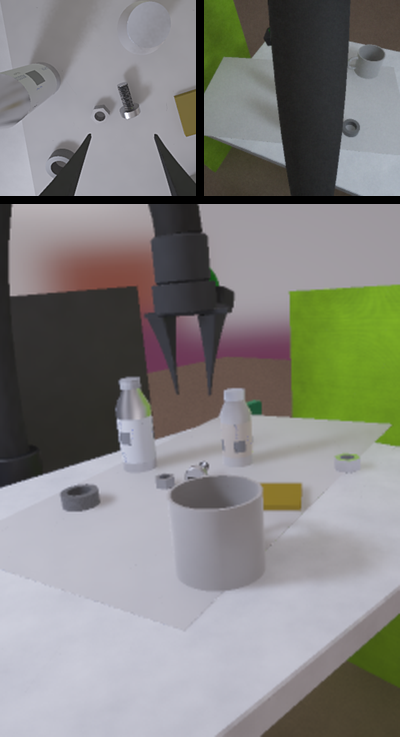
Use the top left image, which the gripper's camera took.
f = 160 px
To line up with the nut seen at (98, 118), the gripper must shift left.
The lateral move that lines the hand up with the bottle seen at (6, 98) is 4 inches to the left.
To face the bottle seen at (6, 98) head-on, the arm should shift in its camera frame up.
The distance from the fingertips to the bolt seen at (127, 102) is 4 inches.
